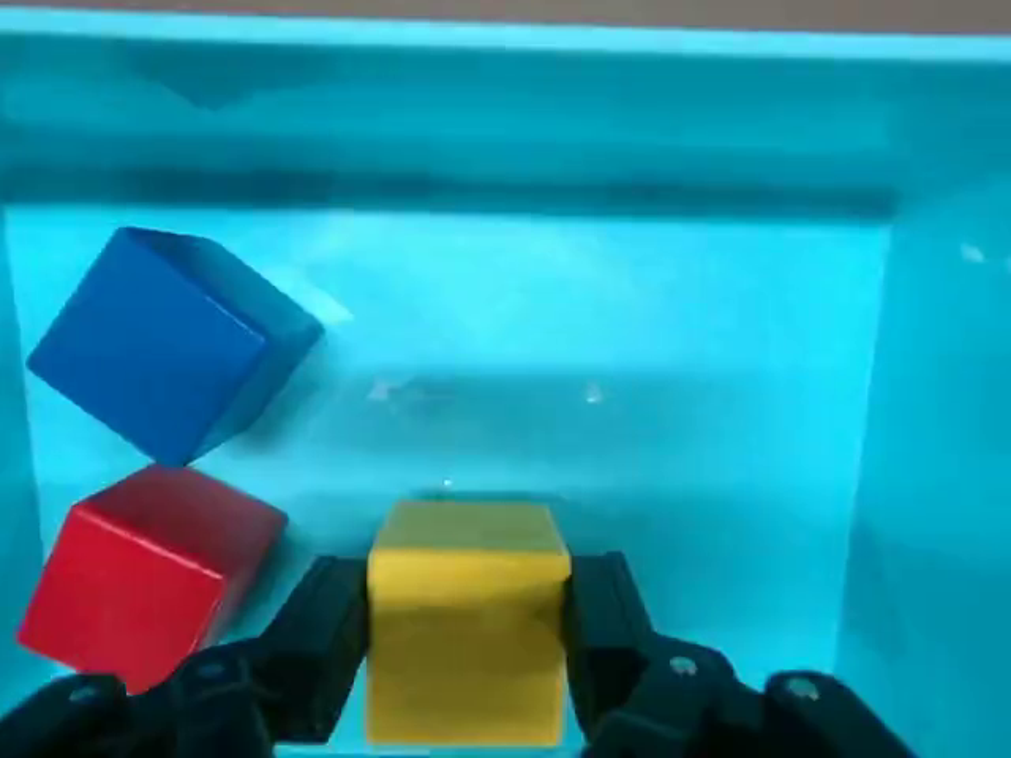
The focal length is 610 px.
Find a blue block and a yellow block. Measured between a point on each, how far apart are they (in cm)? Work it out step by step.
Blue block: pixel (174, 343), depth: about 16.1 cm
Yellow block: pixel (465, 670), depth: about 13.6 cm
Gap across the image: about 10.9 cm
Depth gap = 16.1 - 13.6 = 2.5 cm
Straight-line distance = sqrt(gap across the image^2 + depth gap^2) = sqrt(10.9^2 + 2.5^2) = 11.2 cm
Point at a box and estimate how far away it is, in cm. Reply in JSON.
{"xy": [657, 283], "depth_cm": 21.0}
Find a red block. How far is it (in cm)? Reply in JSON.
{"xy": [152, 564], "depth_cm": 17.2}
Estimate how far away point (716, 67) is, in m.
0.111
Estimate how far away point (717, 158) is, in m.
0.176
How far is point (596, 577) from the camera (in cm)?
13.3
